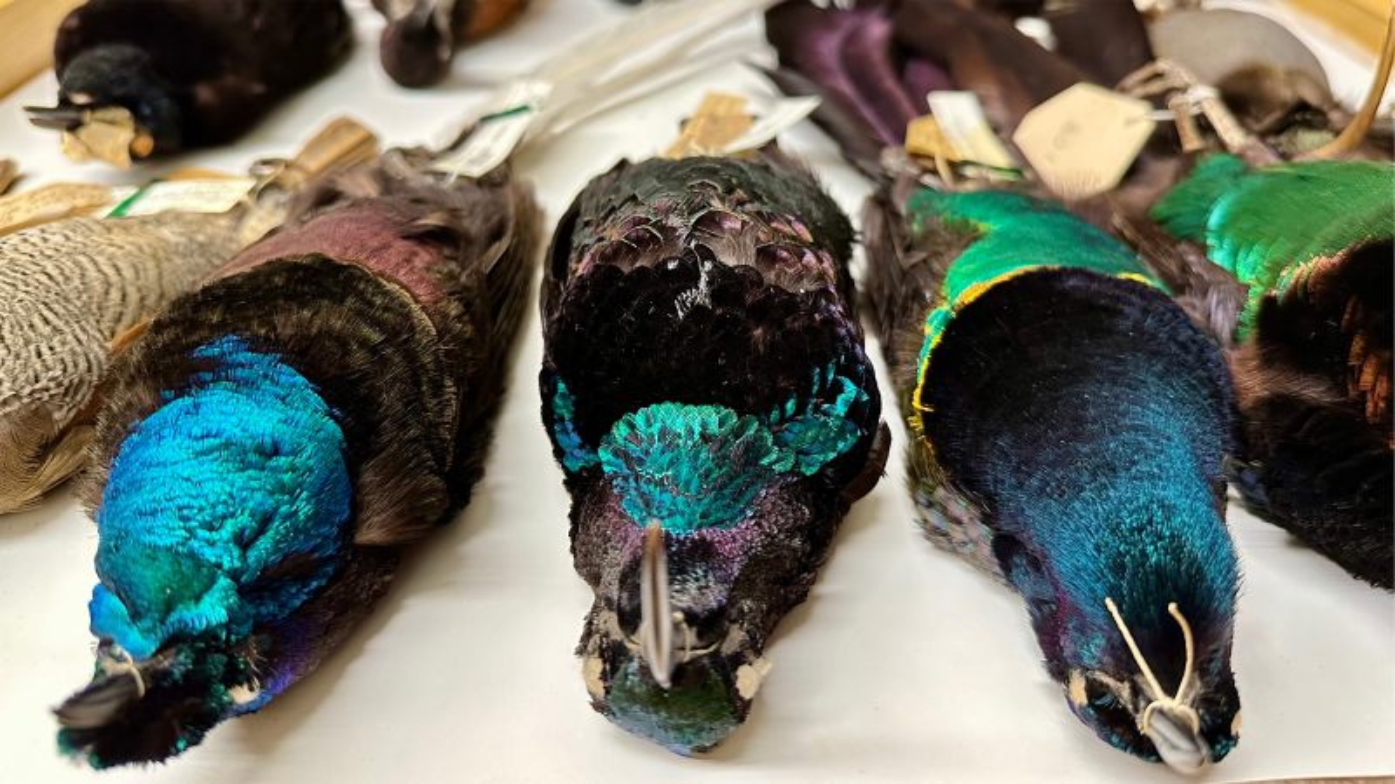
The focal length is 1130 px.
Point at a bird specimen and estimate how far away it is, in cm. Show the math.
Location: (292, 445)
Endpoints: (88, 758), (490, 173)
Apparent span = sqrt((490 - 88)**2 + (758 - 173)**2) = 710 px
True span ~ 18.2 cm
Depth = focal length * true span / apparent span = 1130 * 18.2 / 710 = 29.0 cm
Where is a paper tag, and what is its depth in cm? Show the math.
Location: (185, 197)
Endpoints: (107, 215), (255, 183)
Apparent span = sqrt((255 - 107)**2 + (215 - 183)**2) = 151 px
True span ~ 5.6 cm
Depth = focal length * true span / apparent span = 1130 * 5.6 / 151 = 41.9 cm
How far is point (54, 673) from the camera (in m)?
0.305
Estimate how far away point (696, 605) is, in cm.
25.0
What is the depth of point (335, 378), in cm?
29.3
